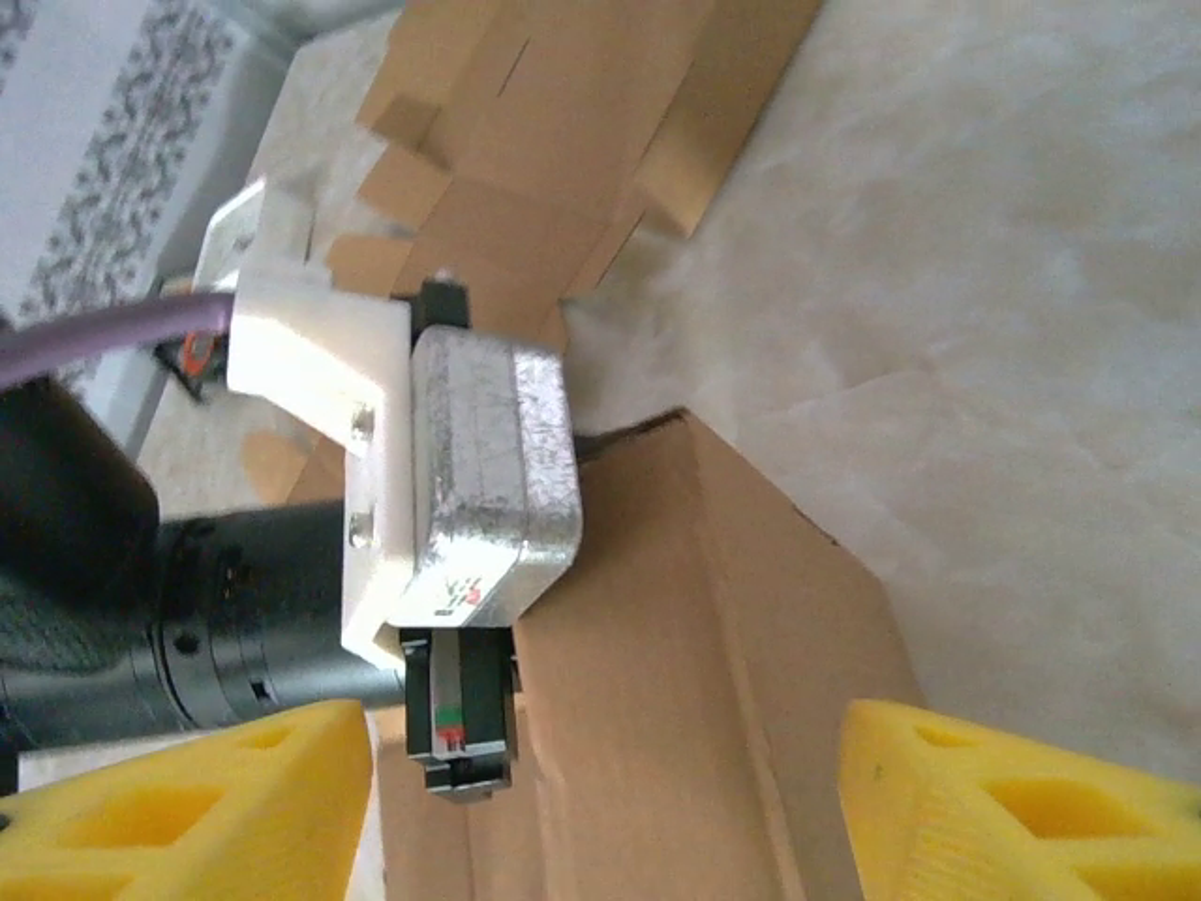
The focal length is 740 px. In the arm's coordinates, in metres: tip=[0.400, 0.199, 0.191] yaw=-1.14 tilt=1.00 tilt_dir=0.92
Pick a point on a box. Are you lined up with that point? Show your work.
Box: pixel (702, 648)
Spot straight below the gripper: (709, 740)
Offset right in the picture ~ 0.000 m
Offset up in the picture ~ 0.014 m
Picture right, in the arm's axes = (cos(yaw), sin(yaw)) = (cos(-1.14), sin(-1.14)) = (0.418, -0.909)
Picture up, in the arm's axes = (-sin(yaw), cos(yaw)) = (0.909, 0.418)
Move = offset right * picture right + offset up * picture up = 0.000 * (0.418, -0.909) + 0.014 * (0.909, 0.418) = (0.013, 0.006) m
Target = tip + move = (0.400, 0.199) + (0.013, 0.006) = (0.413, 0.205) m
Distance to move = sqrt(0.013**2 + 0.006**2) = 0.014 m
Lined up (within 0.02 m)? 0.014 < 0.02, so yes
